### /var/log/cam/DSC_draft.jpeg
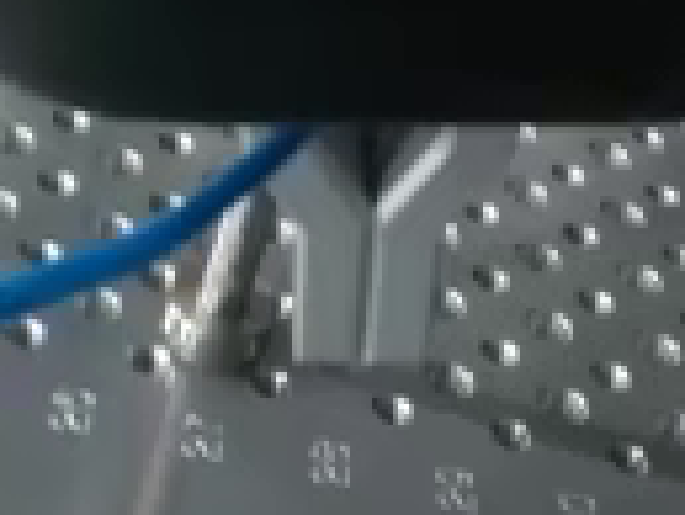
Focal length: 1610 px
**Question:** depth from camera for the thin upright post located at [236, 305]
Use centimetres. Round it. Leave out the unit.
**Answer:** 25

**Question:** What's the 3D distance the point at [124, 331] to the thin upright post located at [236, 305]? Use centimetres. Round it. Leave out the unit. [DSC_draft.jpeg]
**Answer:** 2

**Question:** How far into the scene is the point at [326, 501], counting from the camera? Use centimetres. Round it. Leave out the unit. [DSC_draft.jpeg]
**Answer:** 24

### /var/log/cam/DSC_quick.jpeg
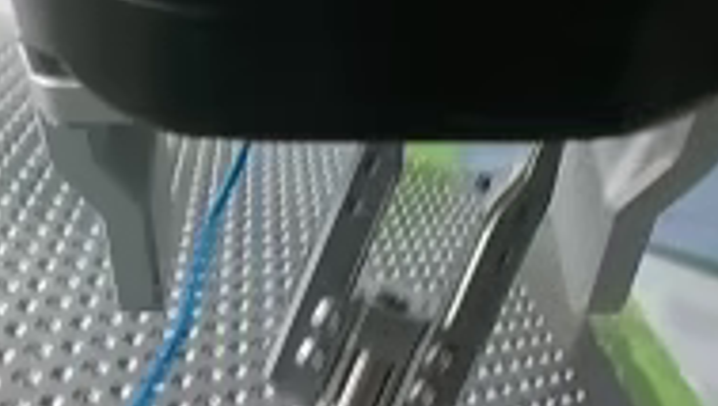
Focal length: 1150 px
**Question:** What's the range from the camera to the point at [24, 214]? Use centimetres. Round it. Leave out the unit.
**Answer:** 49

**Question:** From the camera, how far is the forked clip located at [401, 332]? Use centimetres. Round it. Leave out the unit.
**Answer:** 19

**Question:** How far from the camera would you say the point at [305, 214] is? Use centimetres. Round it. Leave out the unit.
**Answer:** 63

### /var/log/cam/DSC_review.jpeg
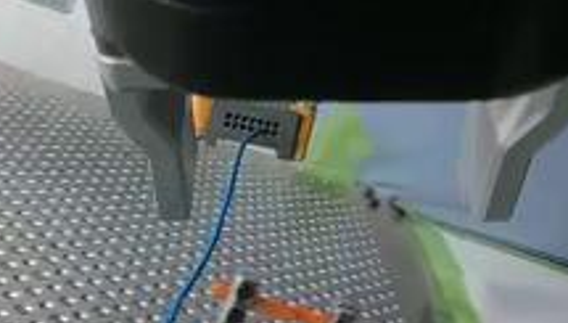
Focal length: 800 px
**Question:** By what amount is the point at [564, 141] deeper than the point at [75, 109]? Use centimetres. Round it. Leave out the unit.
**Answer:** 40

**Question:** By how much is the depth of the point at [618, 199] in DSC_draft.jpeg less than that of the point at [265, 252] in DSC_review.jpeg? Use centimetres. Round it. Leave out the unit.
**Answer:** 30

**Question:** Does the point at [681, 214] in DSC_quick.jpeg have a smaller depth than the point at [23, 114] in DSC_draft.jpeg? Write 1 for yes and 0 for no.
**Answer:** 0

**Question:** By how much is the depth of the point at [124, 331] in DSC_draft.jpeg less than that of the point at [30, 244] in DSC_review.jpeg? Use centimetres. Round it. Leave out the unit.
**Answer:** 25

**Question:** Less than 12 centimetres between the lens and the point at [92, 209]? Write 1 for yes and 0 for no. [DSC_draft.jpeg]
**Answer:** 0

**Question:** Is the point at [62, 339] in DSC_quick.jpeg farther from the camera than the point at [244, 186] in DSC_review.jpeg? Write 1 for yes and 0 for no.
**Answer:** 0

